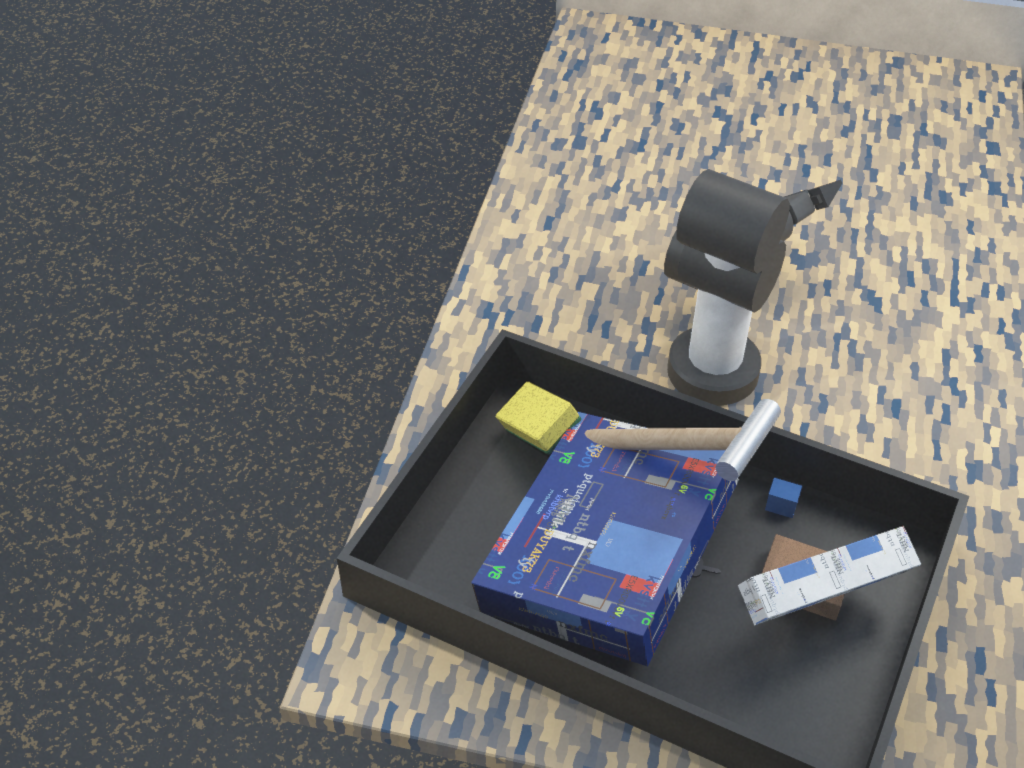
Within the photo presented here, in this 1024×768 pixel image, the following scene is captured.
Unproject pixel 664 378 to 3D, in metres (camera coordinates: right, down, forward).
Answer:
(0.201, -0.007, 1.698)

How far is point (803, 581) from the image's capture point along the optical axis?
1356 mm

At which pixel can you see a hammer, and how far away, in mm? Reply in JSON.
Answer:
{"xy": [700, 439], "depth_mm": 1433}

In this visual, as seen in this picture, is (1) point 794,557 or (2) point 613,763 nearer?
(2) point 613,763

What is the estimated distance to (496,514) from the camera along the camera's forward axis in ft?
5.06

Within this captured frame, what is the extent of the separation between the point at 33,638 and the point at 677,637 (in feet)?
4.85

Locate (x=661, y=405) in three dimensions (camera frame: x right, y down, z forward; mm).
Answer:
(185, 27, 1596)

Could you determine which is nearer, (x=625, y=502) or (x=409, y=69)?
(x=625, y=502)

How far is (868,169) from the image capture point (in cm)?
200.3

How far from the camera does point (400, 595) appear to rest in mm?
1400

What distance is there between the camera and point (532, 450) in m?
1.61

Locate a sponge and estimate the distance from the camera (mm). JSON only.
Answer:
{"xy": [538, 417], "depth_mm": 1564}

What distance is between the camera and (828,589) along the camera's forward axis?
4.461 ft

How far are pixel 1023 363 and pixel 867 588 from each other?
0.45 meters

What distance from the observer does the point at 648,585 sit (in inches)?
53.91

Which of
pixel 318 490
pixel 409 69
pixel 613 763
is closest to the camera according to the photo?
pixel 613 763

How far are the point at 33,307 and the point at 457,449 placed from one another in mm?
1784

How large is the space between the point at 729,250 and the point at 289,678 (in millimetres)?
1310

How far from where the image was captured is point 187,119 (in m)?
3.53
